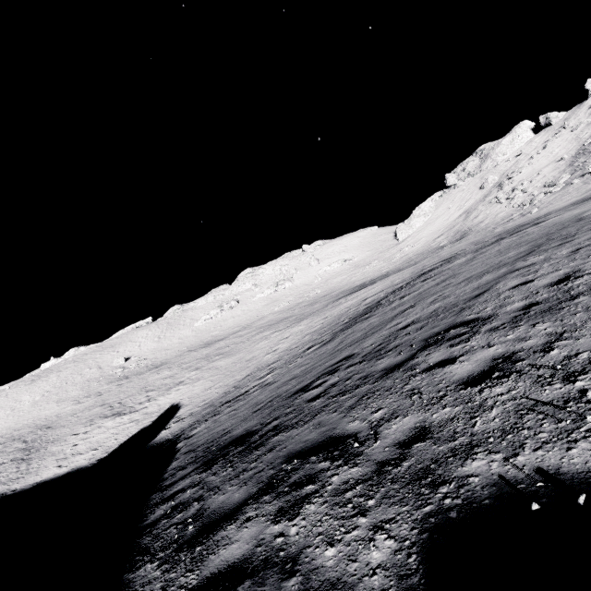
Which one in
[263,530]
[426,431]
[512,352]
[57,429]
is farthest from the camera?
[57,429]

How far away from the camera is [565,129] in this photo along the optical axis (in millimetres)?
46969

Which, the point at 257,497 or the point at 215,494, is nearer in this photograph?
the point at 257,497

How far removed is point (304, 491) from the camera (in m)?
3.37

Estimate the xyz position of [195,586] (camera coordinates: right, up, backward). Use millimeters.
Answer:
(-938, -2729, -2768)

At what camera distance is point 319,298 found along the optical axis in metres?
57.5

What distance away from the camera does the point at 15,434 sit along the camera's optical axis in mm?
42562

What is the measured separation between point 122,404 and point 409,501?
4393cm

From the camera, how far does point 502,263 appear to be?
37.2ft

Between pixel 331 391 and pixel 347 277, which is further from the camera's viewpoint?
pixel 347 277

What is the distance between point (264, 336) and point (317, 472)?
38.3 m

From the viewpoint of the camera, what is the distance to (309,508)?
304 cm

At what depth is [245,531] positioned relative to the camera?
10.5 feet

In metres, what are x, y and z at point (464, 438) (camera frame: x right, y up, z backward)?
(1.69, -1.42, -2.94)

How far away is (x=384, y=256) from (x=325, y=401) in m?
64.1

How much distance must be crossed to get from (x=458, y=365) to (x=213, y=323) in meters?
71.4

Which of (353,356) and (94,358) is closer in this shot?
(353,356)

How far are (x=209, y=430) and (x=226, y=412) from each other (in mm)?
2734

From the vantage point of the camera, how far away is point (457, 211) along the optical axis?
5962 cm

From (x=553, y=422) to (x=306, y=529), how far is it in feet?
7.94

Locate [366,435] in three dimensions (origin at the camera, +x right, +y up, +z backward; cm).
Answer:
(94, -186, -393)

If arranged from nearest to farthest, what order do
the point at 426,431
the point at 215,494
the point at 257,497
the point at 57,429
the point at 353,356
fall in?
the point at 426,431 < the point at 257,497 < the point at 215,494 < the point at 353,356 < the point at 57,429

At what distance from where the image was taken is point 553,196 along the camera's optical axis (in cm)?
3619
